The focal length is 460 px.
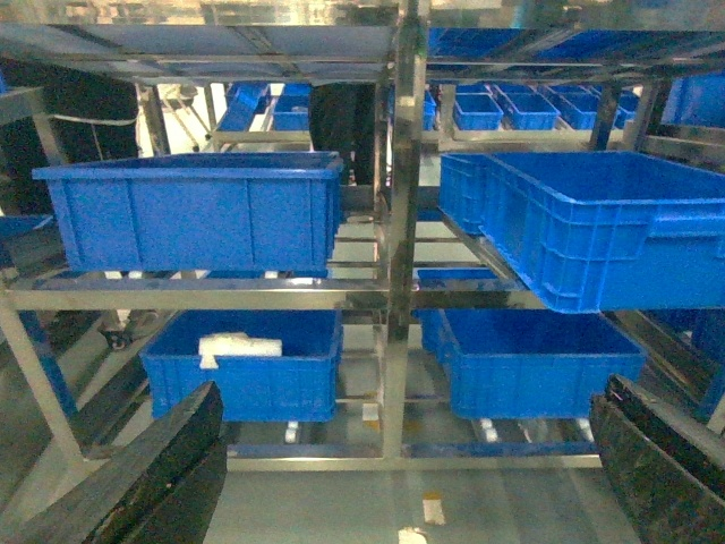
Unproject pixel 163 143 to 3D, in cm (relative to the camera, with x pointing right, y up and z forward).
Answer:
(-59.8, 40.2, 130.5)

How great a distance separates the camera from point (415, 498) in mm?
1176

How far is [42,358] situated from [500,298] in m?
0.818

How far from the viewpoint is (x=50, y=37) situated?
654 mm

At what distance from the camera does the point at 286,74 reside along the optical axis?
102.8cm

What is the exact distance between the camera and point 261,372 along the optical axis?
984mm

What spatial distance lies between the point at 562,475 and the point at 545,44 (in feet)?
3.504

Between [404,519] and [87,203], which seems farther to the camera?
[404,519]

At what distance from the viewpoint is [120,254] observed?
76.9 cm

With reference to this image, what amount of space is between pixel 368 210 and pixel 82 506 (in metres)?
1.380

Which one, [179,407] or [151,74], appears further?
[151,74]

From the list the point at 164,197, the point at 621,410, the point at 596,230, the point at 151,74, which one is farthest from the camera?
the point at 151,74

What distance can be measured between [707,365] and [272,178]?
108.5 centimetres

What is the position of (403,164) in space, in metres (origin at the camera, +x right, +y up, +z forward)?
(0.043, 0.168, 0.649)

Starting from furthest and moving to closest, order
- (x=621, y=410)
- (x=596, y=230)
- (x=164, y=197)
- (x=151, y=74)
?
(x=151, y=74) > (x=164, y=197) > (x=596, y=230) > (x=621, y=410)

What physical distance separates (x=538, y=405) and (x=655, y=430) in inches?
41.45

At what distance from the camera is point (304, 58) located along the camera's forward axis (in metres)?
0.820

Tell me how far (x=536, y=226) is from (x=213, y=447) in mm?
683

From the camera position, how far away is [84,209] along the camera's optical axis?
2.435 ft

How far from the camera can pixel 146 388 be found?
1.205 meters

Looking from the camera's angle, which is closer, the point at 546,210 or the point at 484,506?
the point at 546,210

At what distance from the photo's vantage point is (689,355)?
45.59 inches

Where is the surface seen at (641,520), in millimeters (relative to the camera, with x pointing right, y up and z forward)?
(54, -48, 93)
